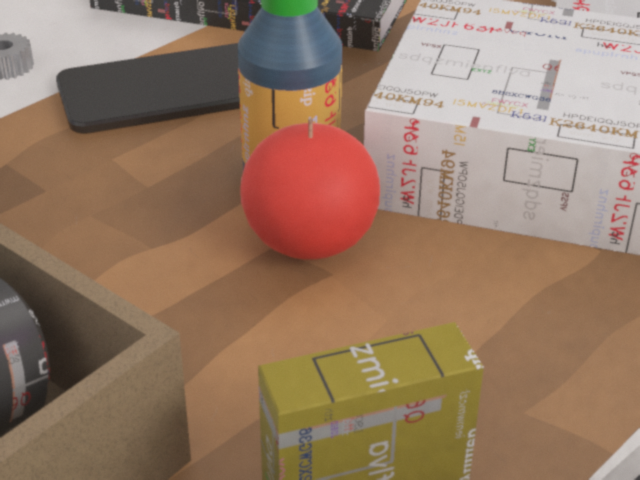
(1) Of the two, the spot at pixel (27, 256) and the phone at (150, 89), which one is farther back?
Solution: The phone at (150, 89)
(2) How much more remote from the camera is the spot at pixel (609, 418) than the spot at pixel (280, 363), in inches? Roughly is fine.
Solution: 4 inches
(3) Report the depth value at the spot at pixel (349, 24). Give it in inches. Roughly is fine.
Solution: 31 inches
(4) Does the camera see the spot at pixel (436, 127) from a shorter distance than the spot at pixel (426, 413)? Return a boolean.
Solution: False
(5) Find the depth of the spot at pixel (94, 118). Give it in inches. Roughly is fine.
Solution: 28 inches
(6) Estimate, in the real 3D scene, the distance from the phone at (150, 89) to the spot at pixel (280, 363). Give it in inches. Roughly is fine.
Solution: 14 inches
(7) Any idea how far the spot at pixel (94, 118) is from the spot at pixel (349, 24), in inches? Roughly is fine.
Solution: 8 inches
